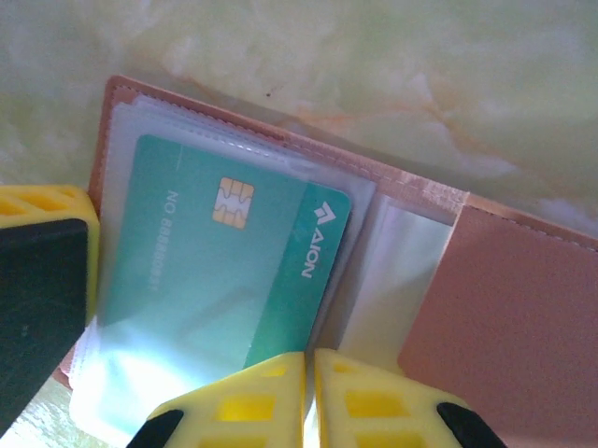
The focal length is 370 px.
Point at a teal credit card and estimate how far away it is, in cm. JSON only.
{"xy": [229, 242], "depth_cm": 9.2}
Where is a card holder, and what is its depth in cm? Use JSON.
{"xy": [487, 232], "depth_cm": 7.9}
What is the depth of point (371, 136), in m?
0.089
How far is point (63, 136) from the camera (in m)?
0.118
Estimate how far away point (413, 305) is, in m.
0.086
